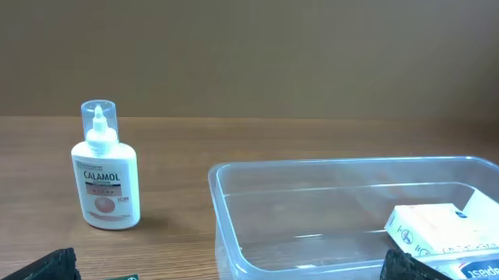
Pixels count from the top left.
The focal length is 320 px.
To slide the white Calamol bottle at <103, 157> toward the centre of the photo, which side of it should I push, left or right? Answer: left
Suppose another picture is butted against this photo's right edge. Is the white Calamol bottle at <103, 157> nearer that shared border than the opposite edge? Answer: no
